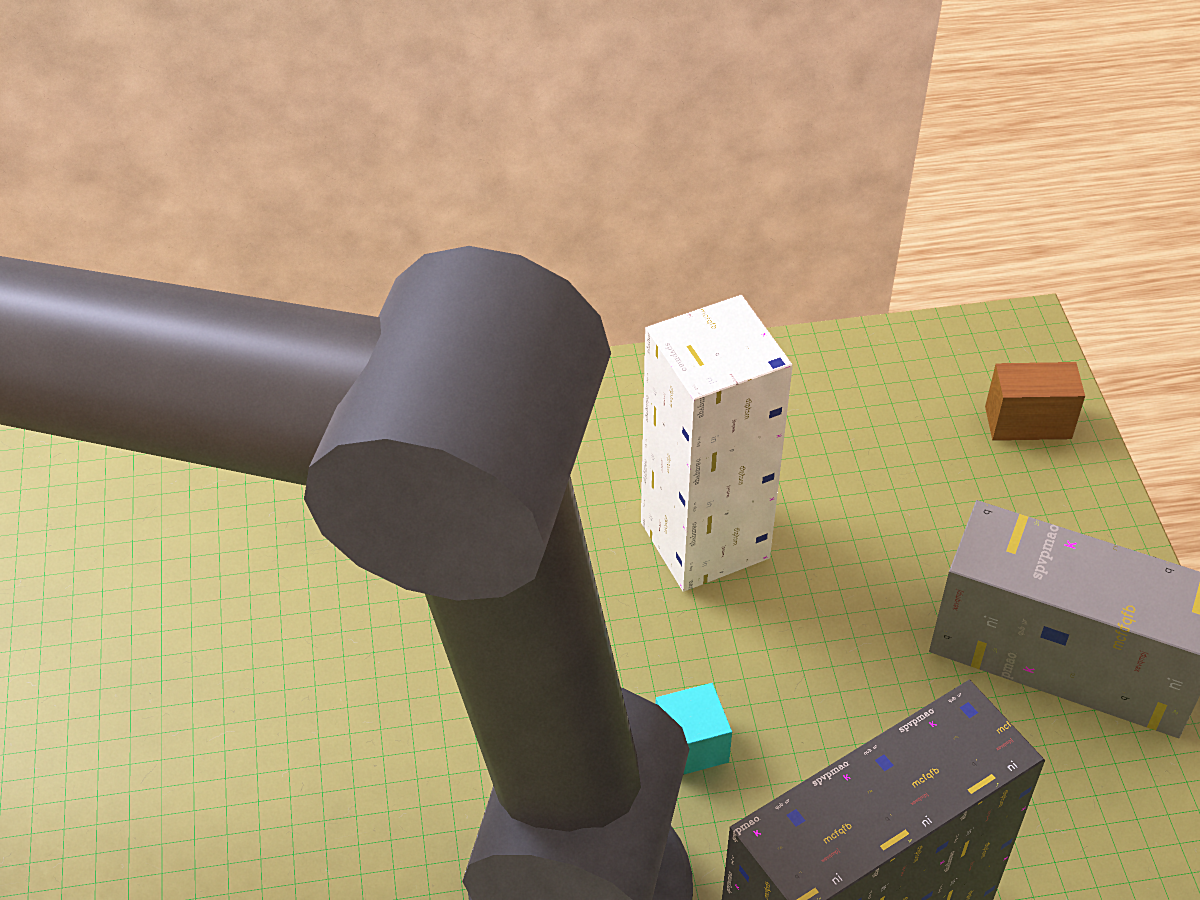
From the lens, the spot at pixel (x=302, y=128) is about 159.8 cm away.
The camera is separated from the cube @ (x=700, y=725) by 109.2 cm.
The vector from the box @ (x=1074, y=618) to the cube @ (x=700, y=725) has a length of 23.8 cm.
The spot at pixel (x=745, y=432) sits 109.8 cm from the camera.
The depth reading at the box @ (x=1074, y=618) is 108.3 cm.
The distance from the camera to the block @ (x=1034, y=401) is 125.6 cm.
